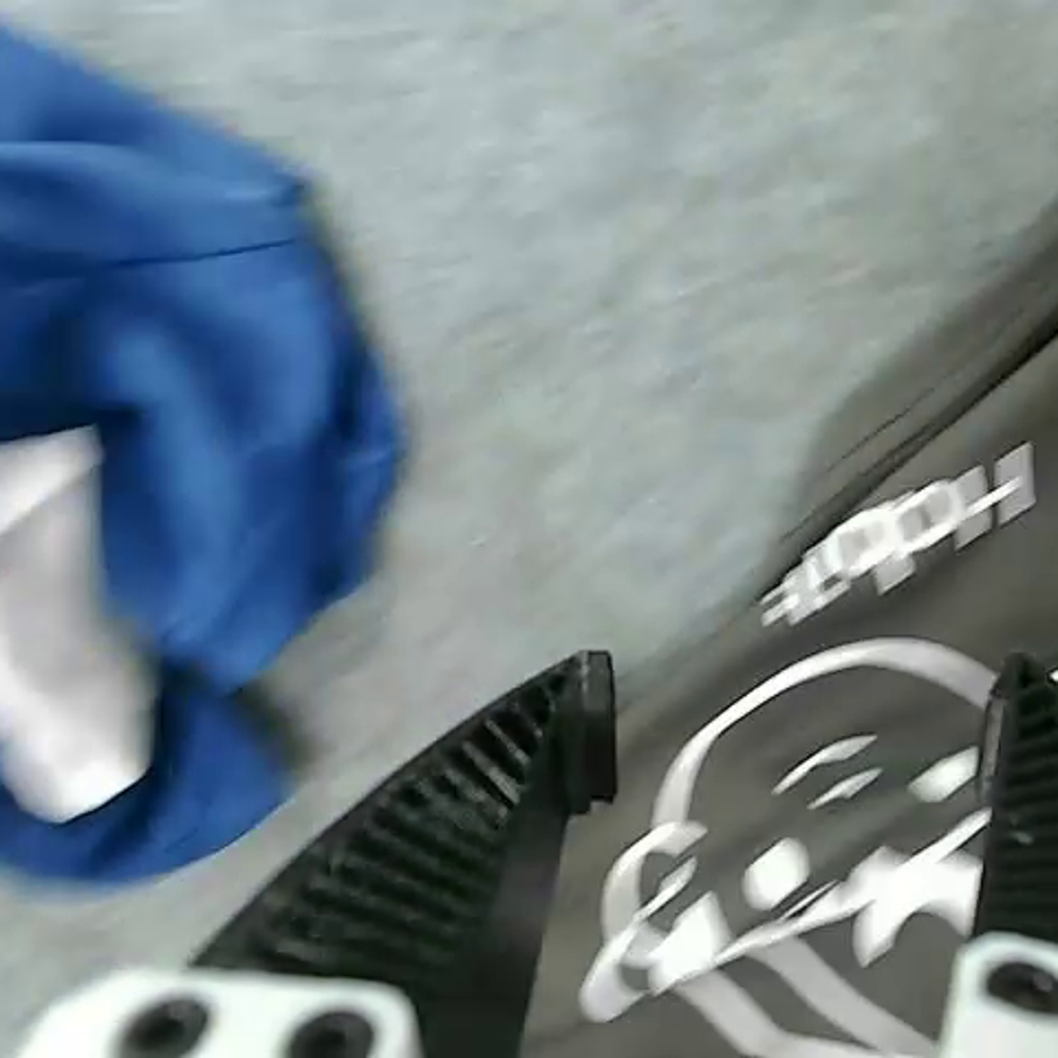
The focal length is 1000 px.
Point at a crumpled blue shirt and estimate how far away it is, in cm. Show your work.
Pixel: (179, 331)
Opposite edges: (190, 117), (190, 862)
Span in the image = 862 − 117 = 745 px
Actual span ≈ 19.0 cm
Depth = focal length × actual span / span in the image = 1000 × 19.0 / 745 = 25.5 cm
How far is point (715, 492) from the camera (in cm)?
26.2
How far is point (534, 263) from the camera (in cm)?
26.2
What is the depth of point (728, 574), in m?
0.264
